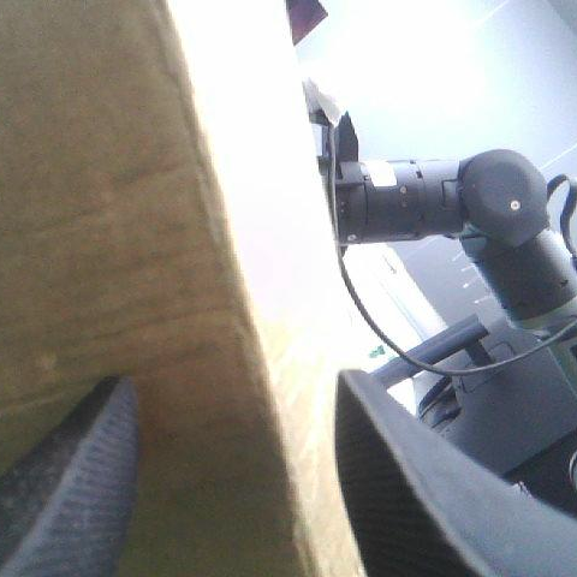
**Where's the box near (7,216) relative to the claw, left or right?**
Left

